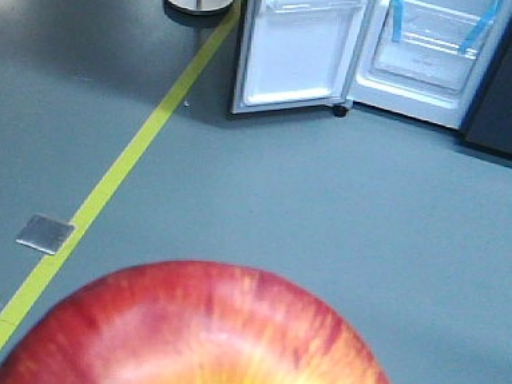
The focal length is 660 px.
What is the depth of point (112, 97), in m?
2.17
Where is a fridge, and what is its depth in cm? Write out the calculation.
Pixel: (405, 48)
Edge pixels: (237, 55), (493, 55)
Apparent span = 493 - 237 = 256 px
Physical span ~ 75.8 cm
Depth = focal length * physical span / apparent span = 660 * 75.8 / 256 = 195.4 cm
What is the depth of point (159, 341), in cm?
10.2
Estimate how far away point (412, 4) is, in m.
1.97
